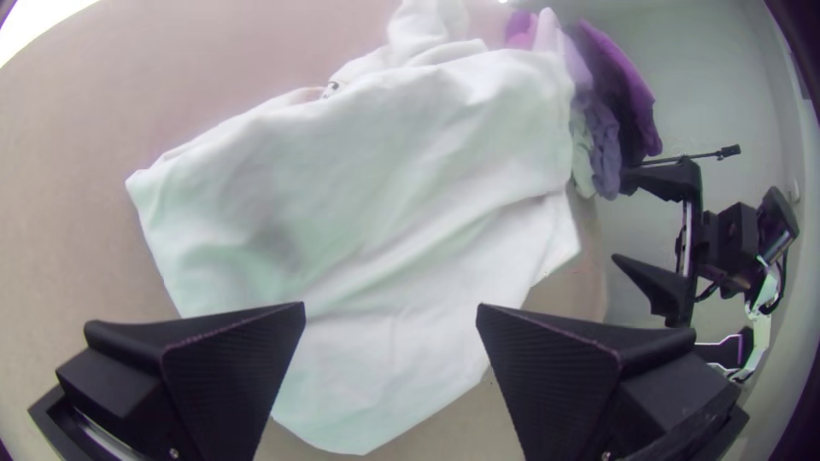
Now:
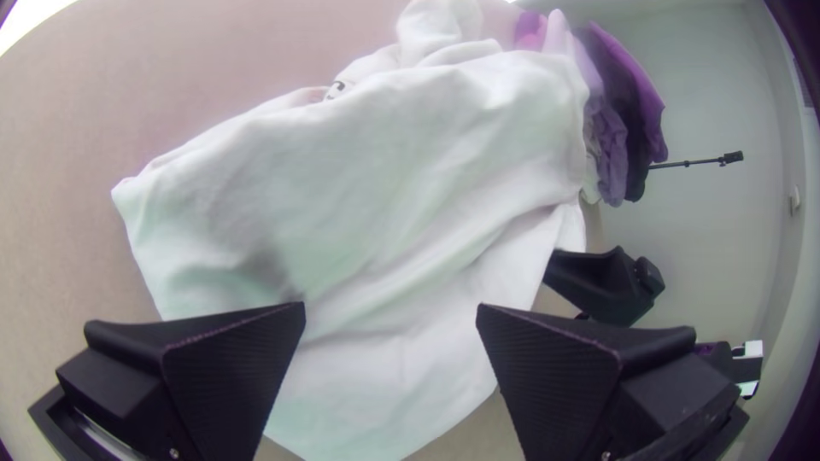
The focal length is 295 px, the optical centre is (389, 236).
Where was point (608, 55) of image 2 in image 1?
[598, 51]
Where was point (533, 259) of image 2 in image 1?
[525, 245]
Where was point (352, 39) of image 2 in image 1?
[346, 42]
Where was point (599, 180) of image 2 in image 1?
[593, 174]
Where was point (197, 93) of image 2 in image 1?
[203, 93]
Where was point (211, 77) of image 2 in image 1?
[215, 78]
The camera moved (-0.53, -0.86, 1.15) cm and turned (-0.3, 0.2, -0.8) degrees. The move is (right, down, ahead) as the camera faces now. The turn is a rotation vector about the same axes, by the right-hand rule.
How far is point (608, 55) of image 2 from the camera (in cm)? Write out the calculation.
Same point in image 1: (598, 51)
Lens distortion: too large to triangulate
Estimated depth ~ 25.4 cm
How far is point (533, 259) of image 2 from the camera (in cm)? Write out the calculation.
Same point in image 1: (525, 245)
Lens distortion: too large to triangulate
Estimated depth ~ 15.8 cm
